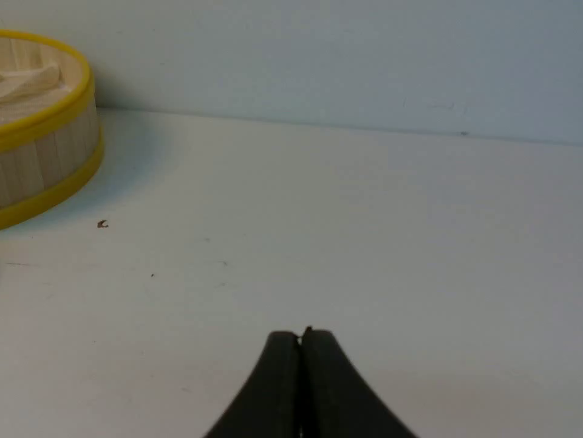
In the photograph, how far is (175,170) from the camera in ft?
1.58

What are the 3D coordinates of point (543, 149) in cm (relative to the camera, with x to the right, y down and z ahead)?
(24.8, -6.8, 54.9)

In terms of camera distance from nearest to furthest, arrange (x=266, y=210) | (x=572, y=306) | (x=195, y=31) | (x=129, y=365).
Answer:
1. (x=129, y=365)
2. (x=572, y=306)
3. (x=266, y=210)
4. (x=195, y=31)

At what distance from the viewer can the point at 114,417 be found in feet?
0.91

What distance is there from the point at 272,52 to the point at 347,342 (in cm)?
31.6

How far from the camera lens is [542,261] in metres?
0.40

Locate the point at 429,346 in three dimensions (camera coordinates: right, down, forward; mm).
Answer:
(82, 76, 329)

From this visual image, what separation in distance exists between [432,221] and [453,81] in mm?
174

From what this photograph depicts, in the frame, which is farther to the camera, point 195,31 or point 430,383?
point 195,31

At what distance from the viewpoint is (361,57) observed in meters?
0.53

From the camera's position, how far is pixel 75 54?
495mm

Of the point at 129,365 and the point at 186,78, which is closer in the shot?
the point at 129,365

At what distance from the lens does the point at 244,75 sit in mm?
551

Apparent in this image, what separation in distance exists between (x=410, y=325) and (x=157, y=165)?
26.7 centimetres

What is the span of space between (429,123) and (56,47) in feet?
1.20

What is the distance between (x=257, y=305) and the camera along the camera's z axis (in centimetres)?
35.0

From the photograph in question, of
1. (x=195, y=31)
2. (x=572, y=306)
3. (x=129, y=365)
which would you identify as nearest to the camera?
(x=129, y=365)

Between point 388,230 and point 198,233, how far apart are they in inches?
5.70

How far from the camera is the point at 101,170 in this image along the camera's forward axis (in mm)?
476

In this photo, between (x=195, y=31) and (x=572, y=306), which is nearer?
(x=572, y=306)

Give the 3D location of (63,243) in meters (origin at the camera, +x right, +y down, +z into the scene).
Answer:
(-0.163, 0.017, 0.392)

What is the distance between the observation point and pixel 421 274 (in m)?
0.38

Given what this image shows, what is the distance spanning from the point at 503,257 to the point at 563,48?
0.762ft
